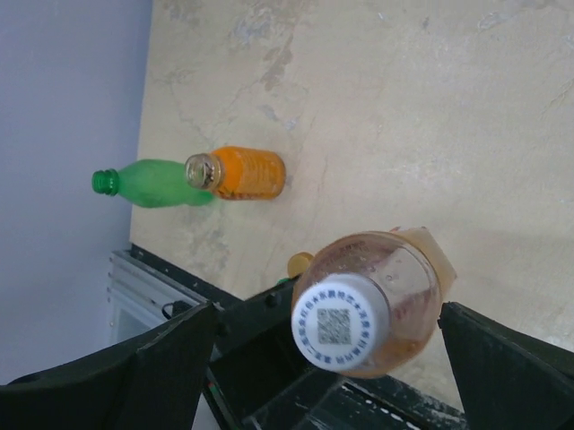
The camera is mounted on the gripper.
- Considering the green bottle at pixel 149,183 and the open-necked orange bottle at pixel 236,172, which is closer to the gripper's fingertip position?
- The open-necked orange bottle
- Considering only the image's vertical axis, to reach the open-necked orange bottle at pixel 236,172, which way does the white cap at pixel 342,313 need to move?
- Up
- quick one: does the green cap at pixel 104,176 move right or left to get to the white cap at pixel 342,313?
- Right
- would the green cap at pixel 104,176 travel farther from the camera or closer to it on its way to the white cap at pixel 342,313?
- Closer
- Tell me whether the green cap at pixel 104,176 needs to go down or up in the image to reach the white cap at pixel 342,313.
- Down
